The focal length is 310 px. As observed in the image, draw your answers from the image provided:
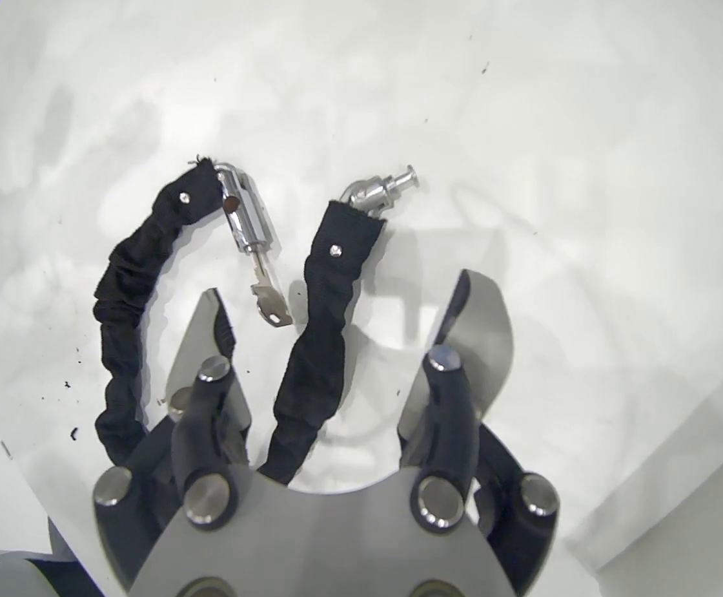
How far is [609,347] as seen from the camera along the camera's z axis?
151 mm

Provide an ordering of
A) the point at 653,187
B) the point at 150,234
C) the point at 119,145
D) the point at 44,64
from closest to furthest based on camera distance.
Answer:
1. the point at 653,187
2. the point at 150,234
3. the point at 119,145
4. the point at 44,64

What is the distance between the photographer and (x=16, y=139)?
247mm

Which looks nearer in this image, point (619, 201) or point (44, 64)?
point (619, 201)

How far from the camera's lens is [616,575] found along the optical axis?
14.6cm

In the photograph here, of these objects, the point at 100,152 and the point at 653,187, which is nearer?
the point at 653,187

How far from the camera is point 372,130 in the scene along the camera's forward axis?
17.3cm

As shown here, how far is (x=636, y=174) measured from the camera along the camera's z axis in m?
0.145

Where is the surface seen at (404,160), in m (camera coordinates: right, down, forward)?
(0.023, -0.077, 0.170)

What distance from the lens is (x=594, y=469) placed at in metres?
0.155

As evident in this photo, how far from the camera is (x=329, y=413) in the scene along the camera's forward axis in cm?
17.3

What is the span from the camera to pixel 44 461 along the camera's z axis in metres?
0.250

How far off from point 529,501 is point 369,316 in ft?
0.384

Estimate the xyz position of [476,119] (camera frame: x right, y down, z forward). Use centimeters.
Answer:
(6.0, -9.4, 16.0)

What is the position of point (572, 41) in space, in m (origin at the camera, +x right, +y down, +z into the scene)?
(0.108, -0.130, 0.147)

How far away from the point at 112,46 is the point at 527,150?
326 mm

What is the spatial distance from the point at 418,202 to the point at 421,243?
0.023m

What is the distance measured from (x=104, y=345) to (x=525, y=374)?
266 mm

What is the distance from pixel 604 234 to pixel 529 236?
0.111 ft

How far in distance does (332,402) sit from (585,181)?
0.172 metres

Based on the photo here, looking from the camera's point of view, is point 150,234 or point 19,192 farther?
point 19,192

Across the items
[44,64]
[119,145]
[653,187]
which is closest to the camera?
[653,187]

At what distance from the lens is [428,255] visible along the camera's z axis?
0.169 m
